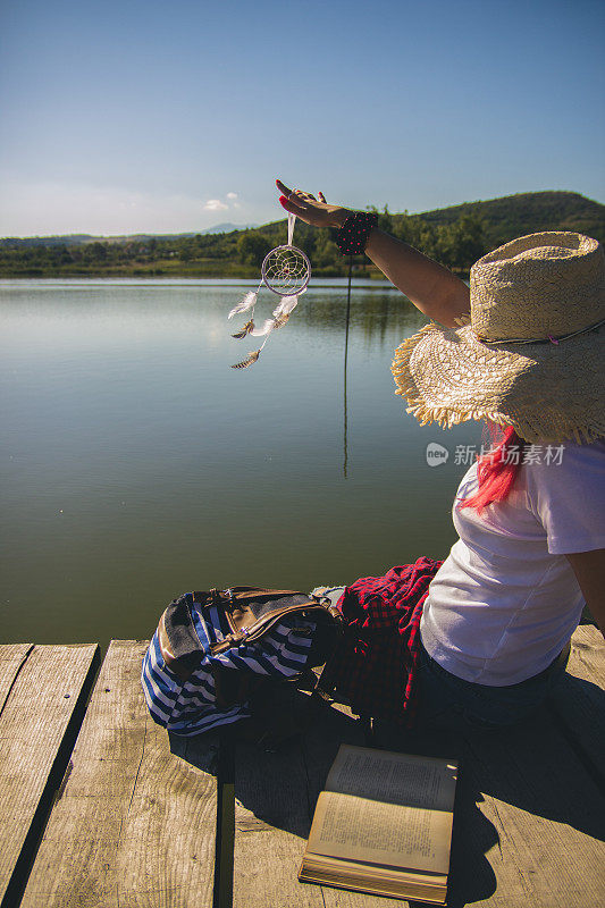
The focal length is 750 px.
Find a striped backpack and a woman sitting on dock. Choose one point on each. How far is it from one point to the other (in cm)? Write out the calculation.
Striped backpack: pixel (233, 653), depth ~ 130.0 cm
Woman sitting on dock: pixel (509, 489), depth ~ 115.8 cm
Difference in the image plane ~ 52.7 cm
Depth difference = 130.0 - 115.8 = 14.2 cm
Total distance = sqrt(difference in the image plane**2 + depth difference**2) = sqrt(52.7**2 + 14.2**2) = 54.6 cm
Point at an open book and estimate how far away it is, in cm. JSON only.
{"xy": [384, 825], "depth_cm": 117.2}
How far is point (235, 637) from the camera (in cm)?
131.4
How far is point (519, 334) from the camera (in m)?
1.155
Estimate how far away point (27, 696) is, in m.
1.494
